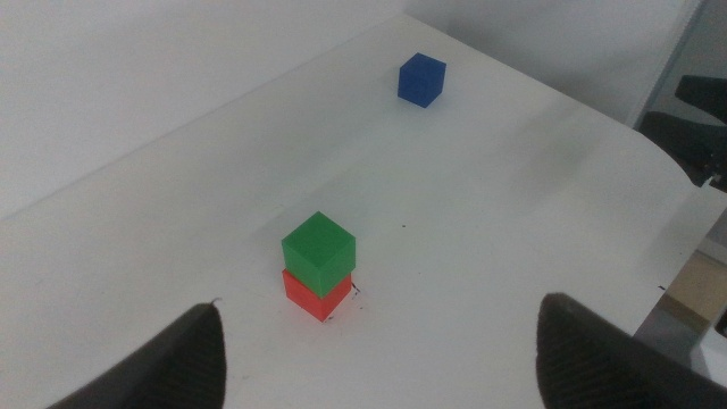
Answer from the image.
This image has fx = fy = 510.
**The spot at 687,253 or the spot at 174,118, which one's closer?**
Looks like the spot at 687,253.

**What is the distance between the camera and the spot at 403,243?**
Somewhere near 23.4 in.

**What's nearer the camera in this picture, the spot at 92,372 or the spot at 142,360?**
Should be the spot at 142,360.

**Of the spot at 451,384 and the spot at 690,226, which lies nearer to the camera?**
The spot at 451,384 is the nearer one.

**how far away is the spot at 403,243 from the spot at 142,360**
Looks like 20.2 in.

